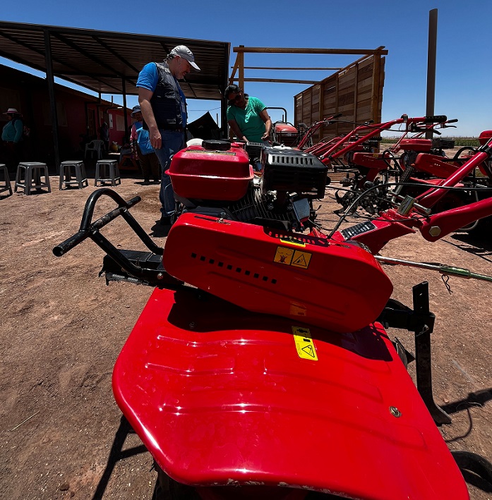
From the look of it, the man wearing cap near (165, 113) is 4.44 metres from the camera.
The difference in camera distance, the white baseball cap near (184, 55) minus point (286, 333), is 1.96 metres.
In this image, the depth of point (248, 289) is roughly 2.31 metres.
Looking through the camera, point (98, 293) is about 3.64 metres away.
From the viewpoint of this photo, point (236, 362) is 2.17 metres away.
